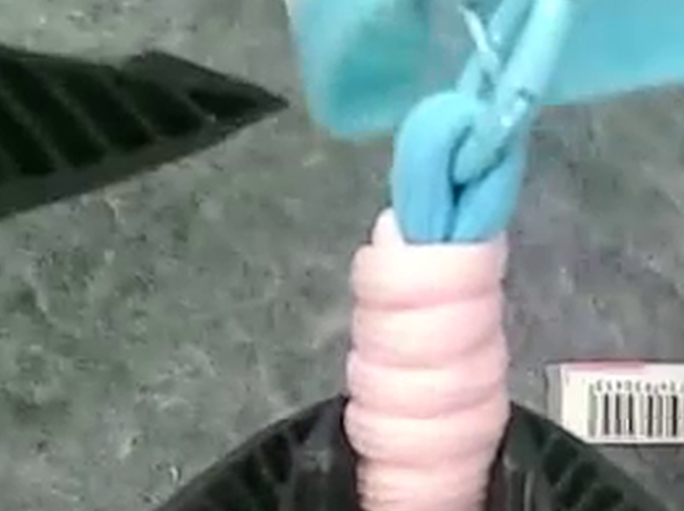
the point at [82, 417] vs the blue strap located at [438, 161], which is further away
point at [82, 417]
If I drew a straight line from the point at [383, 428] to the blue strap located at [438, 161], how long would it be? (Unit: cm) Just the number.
2.8
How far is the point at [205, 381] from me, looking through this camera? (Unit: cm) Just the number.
24.8
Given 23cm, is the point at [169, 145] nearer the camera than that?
Yes
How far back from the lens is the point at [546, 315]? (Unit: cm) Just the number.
24.9
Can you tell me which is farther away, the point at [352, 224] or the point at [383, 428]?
point at [352, 224]
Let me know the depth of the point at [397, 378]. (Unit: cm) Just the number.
12.3
